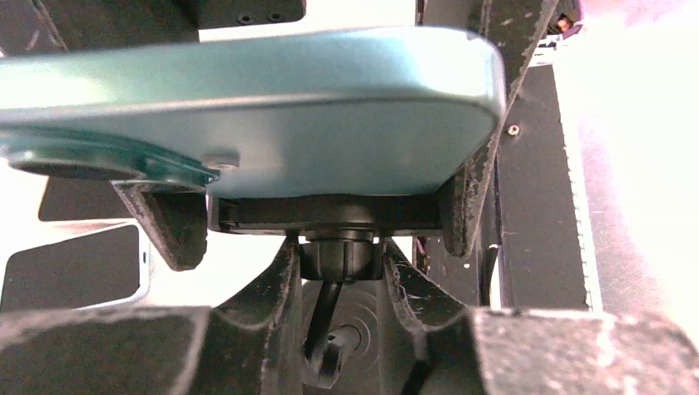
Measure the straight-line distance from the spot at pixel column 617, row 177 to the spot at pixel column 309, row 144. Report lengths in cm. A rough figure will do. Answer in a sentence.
From the spot at pixel column 617, row 177 to the spot at pixel column 309, row 144 it is 33cm.
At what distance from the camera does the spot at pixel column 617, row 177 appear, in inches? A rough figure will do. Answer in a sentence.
The camera sees the spot at pixel column 617, row 177 at a depth of 12in.
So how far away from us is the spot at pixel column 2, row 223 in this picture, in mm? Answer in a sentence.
The distance between the lens and the spot at pixel column 2, row 223 is 389mm.
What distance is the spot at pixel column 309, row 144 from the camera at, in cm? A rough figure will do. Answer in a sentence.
The spot at pixel column 309, row 144 sits 6cm from the camera.
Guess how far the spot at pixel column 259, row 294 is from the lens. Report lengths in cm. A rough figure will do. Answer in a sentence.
The spot at pixel column 259, row 294 appears at a camera distance of 8cm.
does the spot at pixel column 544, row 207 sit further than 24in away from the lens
No
